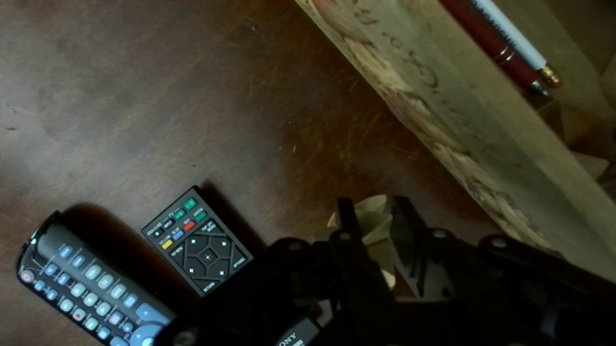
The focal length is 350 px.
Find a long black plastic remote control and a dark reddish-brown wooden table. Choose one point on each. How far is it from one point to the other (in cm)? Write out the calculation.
Long black plastic remote control: at (91, 288), depth ~ 21.7 cm
Dark reddish-brown wooden table: at (145, 96), depth ~ 22.8 cm
Offset across the image ~ 12.3 cm
Depth offset = 22.8 - 21.7 = 1.1 cm
Total distance = sqrt(offset across the image**2 + depth offset**2) = sqrt(12.3**2 + 1.1**2) = 12.3 cm
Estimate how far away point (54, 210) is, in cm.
23.8
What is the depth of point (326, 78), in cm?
22.6
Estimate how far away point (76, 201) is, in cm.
23.7
